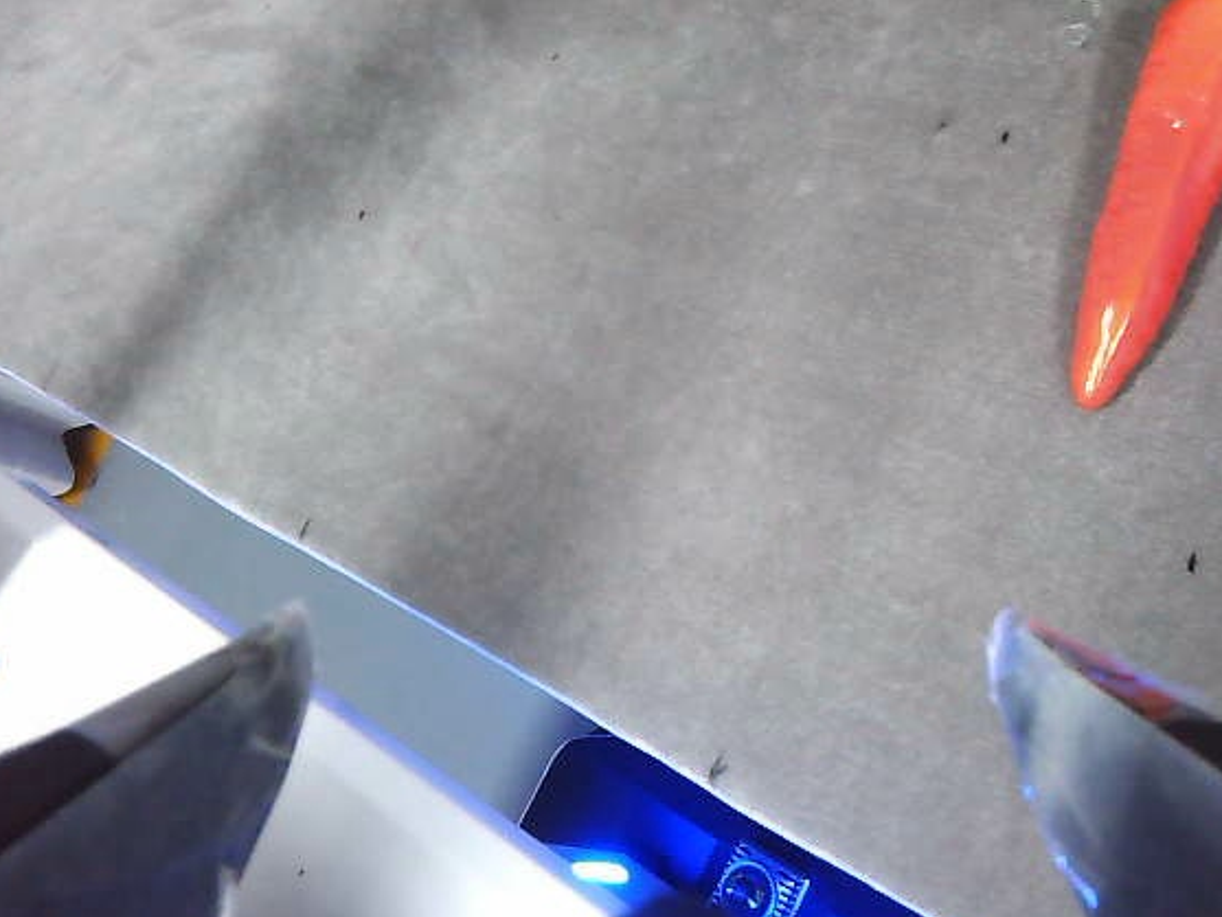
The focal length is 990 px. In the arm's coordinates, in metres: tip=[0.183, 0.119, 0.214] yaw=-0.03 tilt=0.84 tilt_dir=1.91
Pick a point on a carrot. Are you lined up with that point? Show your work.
Carrot: at (1170, 178)
Where the gripper would land, going straight down: (894, 774)
Offset right in the picture ≈ 0.102 m
Offset up in the picture ≈ 0.168 m
Picture right, in the arm's axes = (cos(yaw), sin(yaw)) = (cos(-0.03), sin(-0.03)) = (1.000, -0.030)
Picture up, in the arm's axes = (-sin(yaw), cos(yaw)) = (0.030, 1.000)
Move = offset right × picture right + offset up × picture up = 0.102 × (1.000, -0.030) + 0.168 × (0.030, 1.000) = (0.107, 0.165) m
Target = tip + move = (0.183, 0.119) + (0.107, 0.165) = (0.290, 0.284) m
Distance to move = √(0.107² + 0.165²) = 0.197 m
Lined up (within 0.02 m)? 0.197 ≥ 0.02, so no
